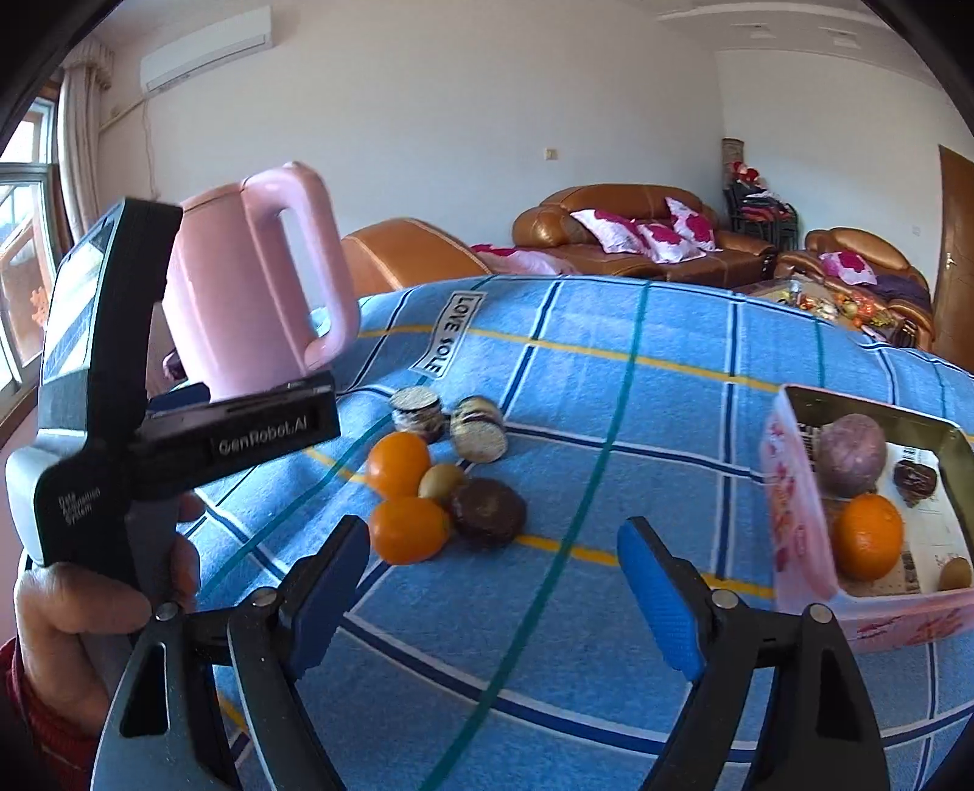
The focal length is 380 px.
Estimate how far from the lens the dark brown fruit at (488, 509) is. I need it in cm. about 17.2 cm
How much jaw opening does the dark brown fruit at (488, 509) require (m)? about 0.035 m
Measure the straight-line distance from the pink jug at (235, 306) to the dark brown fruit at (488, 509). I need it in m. about 0.238 m
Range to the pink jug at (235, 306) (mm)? about 226 mm
